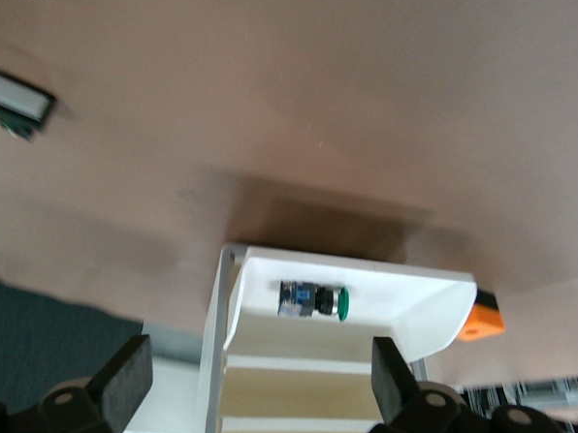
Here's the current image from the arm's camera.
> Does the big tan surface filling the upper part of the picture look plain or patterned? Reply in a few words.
plain, with soft shadows
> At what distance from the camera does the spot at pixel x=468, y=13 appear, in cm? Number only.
25.3
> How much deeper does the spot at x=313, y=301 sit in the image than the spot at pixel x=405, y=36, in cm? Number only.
21.5
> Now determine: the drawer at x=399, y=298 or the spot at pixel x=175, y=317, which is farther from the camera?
spot at pixel x=175, y=317
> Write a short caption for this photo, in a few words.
Gripper near an open white drawer
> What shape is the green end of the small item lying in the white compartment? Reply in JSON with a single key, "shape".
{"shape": "round"}
